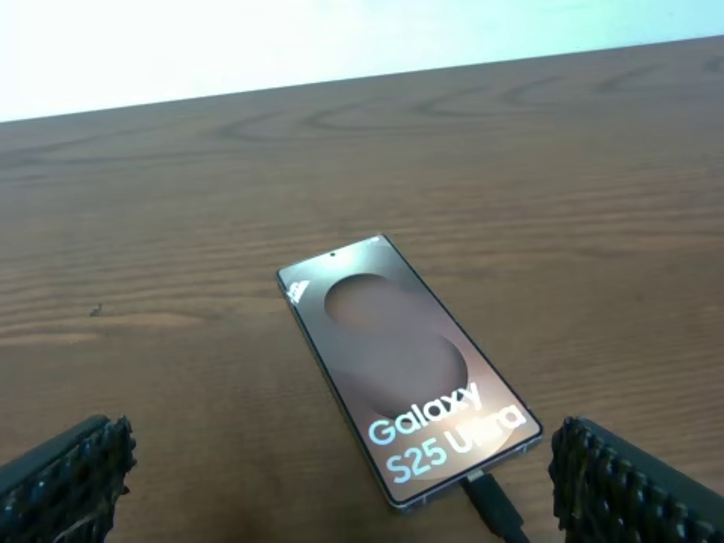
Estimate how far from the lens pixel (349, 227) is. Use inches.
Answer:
14 in.
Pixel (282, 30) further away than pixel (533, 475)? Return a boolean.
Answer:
True
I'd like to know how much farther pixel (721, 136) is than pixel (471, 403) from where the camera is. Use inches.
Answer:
8 in.
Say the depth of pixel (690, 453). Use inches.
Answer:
9 in.
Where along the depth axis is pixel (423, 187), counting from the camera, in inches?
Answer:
15 in.
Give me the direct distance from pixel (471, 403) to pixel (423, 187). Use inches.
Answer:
8 in.
